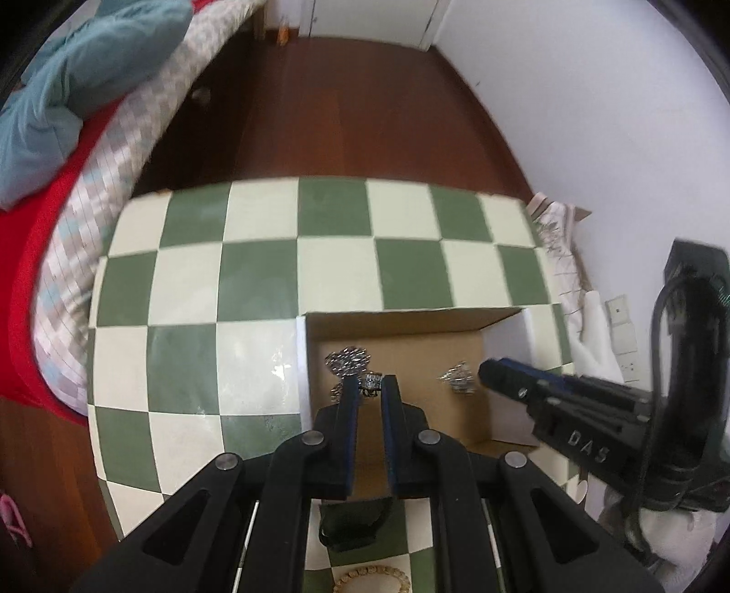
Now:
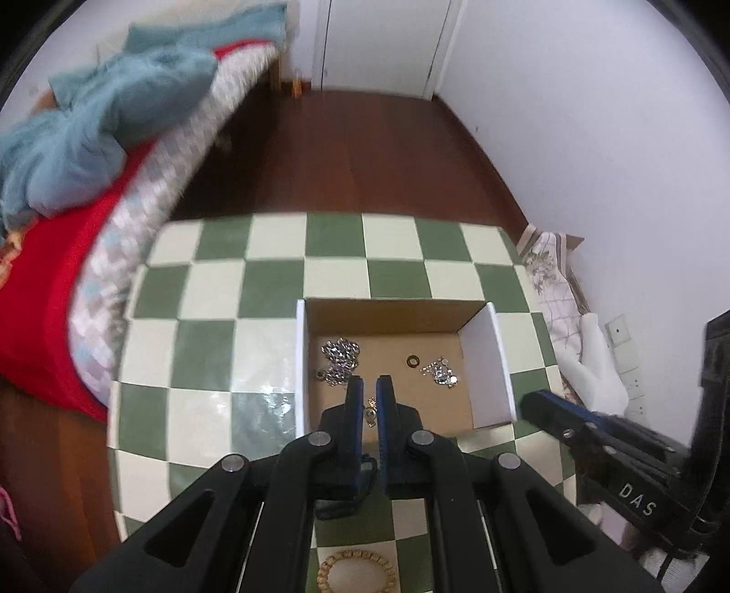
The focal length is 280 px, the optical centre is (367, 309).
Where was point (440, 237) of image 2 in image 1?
[457, 212]
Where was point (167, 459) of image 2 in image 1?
[160, 490]
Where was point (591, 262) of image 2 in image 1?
[595, 235]
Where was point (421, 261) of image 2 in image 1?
[437, 240]
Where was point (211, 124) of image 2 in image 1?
[184, 77]
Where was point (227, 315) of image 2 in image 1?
[206, 318]
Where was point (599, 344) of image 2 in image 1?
[600, 323]
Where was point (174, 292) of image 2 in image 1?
[142, 289]
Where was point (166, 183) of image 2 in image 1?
[130, 150]
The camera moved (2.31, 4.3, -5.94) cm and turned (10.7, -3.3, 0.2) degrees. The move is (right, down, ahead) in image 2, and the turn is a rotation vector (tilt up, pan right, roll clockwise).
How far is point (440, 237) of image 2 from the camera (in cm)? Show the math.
In image 1: (457, 212)
Lens distortion: too large to triangulate
Estimated depth ≈ 38.1 cm
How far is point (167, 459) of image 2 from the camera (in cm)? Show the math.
In image 1: (160, 490)
Lens distortion: too large to triangulate
Estimated depth ≈ 19.9 cm
